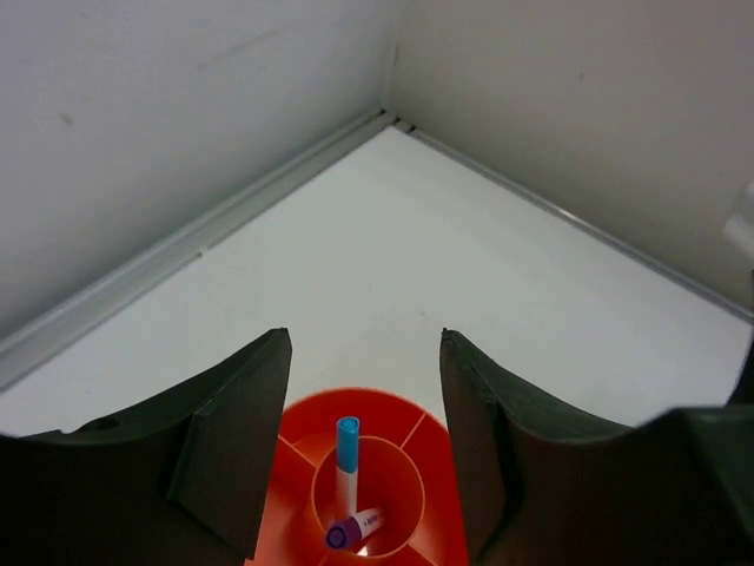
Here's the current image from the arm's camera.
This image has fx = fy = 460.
<question>Exercise: find the lateral displacement from the fingertips to the orange tub at pixel 407,474. Report lengths in centimeters.</question>
<answer>right by 2.2 centimetres</answer>
<question>fingertips—the lilac marker at pixel 346,533 distance in centimeters?</question>
<answer>11.9 centimetres</answer>
